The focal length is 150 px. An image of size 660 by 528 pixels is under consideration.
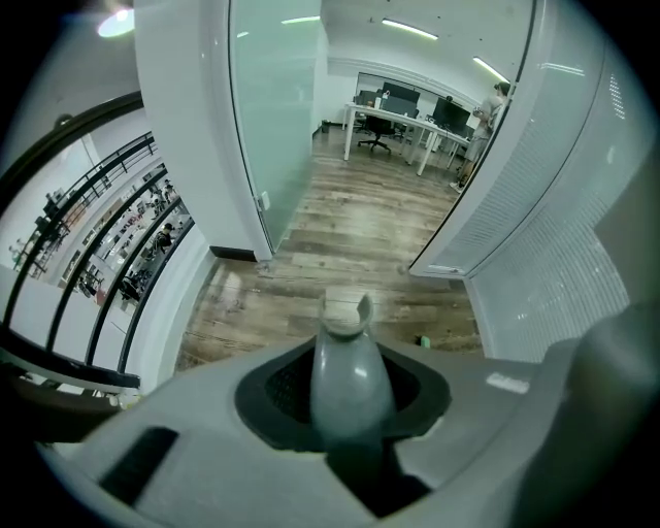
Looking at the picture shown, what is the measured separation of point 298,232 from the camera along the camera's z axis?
1.119 meters

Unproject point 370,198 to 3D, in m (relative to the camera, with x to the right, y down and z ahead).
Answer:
(0.376, -0.652, 1.507)

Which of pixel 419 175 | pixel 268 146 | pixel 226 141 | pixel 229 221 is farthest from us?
pixel 419 175

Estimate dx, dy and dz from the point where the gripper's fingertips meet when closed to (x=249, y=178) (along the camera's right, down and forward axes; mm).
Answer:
(-363, -401, 448)

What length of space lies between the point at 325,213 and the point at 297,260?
0.523 meters

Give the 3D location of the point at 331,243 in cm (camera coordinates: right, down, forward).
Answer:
(-1.7, -12.7, 108.2)

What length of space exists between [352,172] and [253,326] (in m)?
2.005

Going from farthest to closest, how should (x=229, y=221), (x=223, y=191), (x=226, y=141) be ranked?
(x=229, y=221) → (x=223, y=191) → (x=226, y=141)

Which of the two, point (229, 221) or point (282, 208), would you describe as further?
point (282, 208)

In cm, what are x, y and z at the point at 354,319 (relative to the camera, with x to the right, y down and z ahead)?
(10.6, 30.0, 78.3)

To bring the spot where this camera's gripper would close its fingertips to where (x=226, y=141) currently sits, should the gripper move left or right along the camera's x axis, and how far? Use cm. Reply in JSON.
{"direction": "left", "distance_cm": 37.8}

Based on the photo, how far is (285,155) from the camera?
80.2 centimetres

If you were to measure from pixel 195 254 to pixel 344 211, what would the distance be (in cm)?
118.2

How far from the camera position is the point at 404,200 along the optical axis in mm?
1576

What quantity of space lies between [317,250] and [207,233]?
0.692 metres

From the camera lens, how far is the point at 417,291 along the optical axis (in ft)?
3.005

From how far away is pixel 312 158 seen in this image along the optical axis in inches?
82.08

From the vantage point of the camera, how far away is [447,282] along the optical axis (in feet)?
3.226

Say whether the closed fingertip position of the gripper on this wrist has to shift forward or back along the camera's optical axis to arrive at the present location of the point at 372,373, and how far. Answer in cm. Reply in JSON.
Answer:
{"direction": "back", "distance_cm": 3.9}

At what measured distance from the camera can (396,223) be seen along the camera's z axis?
4.276 feet

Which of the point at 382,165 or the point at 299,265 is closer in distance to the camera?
the point at 299,265

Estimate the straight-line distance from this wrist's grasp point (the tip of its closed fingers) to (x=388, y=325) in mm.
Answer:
780

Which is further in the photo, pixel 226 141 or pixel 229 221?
pixel 229 221

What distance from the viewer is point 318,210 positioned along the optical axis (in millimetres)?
1293

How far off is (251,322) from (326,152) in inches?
108.01

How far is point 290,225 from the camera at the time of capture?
1.158 meters

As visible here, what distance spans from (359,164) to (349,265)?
6.176 ft
